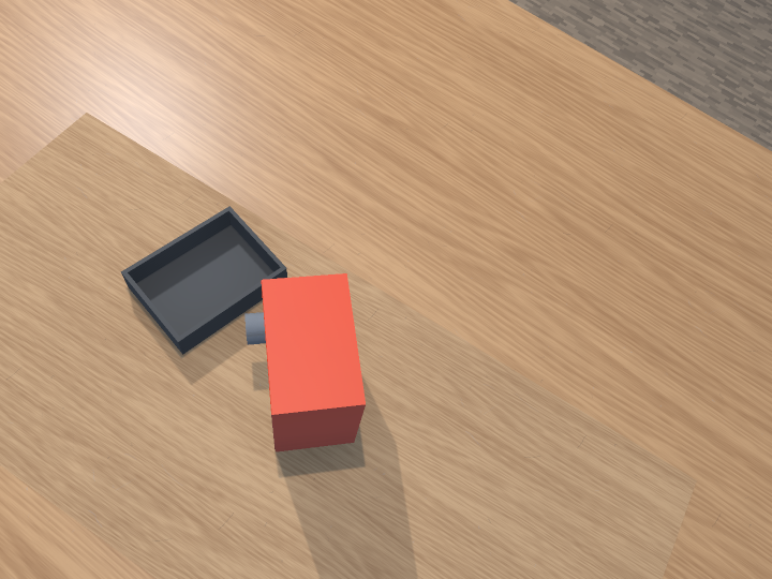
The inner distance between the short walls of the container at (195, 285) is 4.1 in.
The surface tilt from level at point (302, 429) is 90°.
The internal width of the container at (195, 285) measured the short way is 3.0 in.
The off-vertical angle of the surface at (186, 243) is 1°.
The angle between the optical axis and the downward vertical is 29°.
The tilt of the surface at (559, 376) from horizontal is 0°.
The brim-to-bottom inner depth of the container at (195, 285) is 0.9 in.
